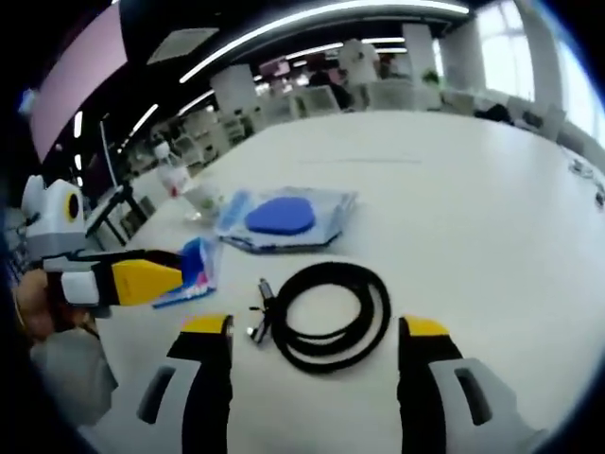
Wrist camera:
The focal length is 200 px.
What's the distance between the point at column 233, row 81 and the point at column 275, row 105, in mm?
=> Roughly 2820 mm
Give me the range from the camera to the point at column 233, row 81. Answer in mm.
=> Roughly 3875 mm
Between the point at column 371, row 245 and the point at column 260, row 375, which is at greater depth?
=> The point at column 371, row 245
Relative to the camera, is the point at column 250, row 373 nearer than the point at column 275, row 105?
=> Yes
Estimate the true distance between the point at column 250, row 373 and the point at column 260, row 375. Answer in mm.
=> Roughly 10 mm
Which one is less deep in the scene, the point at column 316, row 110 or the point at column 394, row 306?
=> The point at column 394, row 306
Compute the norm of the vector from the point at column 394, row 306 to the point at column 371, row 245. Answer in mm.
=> Roughly 80 mm
